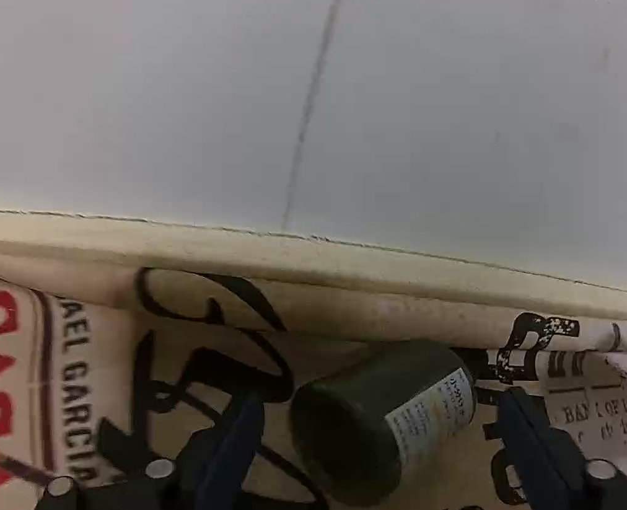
How far does the white tiled wall at [380, 81] sit from the small dark green bottle at [380, 421]? Answer in a sentence.
=> My estimate is 83 mm.
Estimate depth: the small dark green bottle at [380, 421]. Answer in a sentence.
=> I'd say 84 mm.
What's the depth to the point at [249, 200]? Tell me briefly.
=> Estimated at 116 mm.
Camera distance of the point at [546, 46]? Answer in a sentence.
=> It's about 74 mm away.
Could you estimate how far the white tiled wall at [380, 81] is from the camera? Tell me briefly.
=> Approximately 87 mm.
How far away from the viewer does the point at [267, 115] sit? Tell me briefly.
=> Looks like 95 mm.
please estimate depth for the point at [451, 243]
Tell me briefly.
=> 127 mm.
